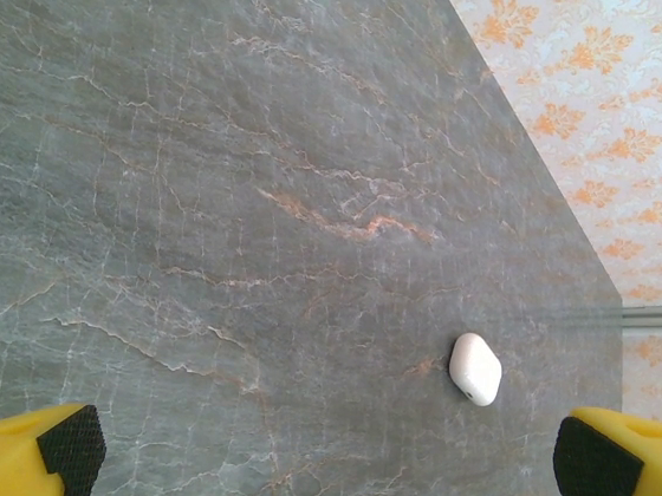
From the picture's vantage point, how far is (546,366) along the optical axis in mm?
521

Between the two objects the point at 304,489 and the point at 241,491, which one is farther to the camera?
the point at 304,489

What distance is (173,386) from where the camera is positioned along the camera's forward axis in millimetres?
201

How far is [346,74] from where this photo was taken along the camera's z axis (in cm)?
32.1

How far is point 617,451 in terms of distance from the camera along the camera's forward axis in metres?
0.07

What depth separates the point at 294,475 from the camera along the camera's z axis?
0.24m

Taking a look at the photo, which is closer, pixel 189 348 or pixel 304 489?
pixel 189 348

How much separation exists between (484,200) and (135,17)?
0.35 m

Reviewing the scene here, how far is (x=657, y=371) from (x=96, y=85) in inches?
36.36

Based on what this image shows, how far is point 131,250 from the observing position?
7.72 inches

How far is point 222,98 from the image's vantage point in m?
0.24

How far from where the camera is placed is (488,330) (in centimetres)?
42.9

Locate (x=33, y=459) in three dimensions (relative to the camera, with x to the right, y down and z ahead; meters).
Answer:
(-0.049, 0.035, 0.074)

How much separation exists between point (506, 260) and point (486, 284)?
0.188 ft

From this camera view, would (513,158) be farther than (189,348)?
Yes

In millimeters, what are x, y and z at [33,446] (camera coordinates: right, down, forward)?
(-49, 33, 74)

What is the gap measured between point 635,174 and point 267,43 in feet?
1.71

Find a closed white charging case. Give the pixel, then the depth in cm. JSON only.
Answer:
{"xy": [474, 369], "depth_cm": 36.0}
